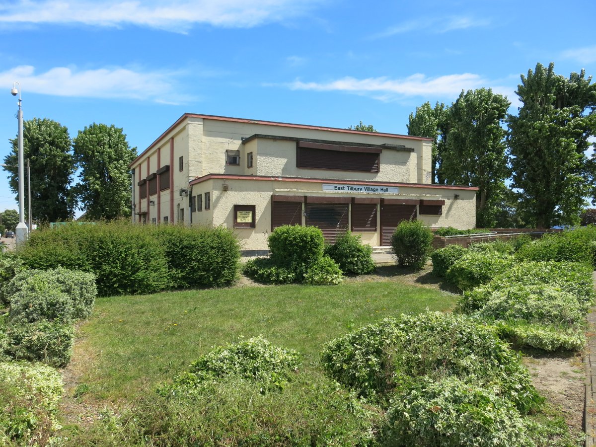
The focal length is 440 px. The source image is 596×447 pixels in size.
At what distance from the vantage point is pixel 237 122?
25625mm

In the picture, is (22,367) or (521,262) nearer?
(22,367)

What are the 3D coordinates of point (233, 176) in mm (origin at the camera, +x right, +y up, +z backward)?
(-2953, 2161, -20000)

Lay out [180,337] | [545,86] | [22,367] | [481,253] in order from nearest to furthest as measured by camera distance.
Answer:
[22,367]
[180,337]
[481,253]
[545,86]

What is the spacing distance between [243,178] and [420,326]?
52.0ft

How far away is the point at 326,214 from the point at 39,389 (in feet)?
59.4

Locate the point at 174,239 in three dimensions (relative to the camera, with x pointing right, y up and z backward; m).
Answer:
(-3.83, -0.49, -13.63)

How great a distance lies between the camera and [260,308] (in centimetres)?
1016

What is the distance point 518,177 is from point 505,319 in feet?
93.0

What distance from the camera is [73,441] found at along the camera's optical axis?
3.32m

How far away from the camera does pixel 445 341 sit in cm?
475

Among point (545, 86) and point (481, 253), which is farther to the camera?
point (545, 86)

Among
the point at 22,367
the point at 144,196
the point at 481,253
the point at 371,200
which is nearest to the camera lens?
the point at 22,367

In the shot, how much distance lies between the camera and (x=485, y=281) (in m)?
12.0

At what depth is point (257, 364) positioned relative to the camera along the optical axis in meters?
4.66

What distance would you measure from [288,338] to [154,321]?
10.4 feet

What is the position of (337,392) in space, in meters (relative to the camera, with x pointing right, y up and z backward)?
(0.36, -1.55, -4.04)

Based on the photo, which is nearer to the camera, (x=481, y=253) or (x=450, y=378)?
(x=450, y=378)

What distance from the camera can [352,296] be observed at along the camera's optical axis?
12.0m

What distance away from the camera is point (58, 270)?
10031 mm

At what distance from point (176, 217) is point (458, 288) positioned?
18841mm

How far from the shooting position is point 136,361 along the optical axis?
6.23 metres

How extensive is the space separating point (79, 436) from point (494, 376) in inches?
148
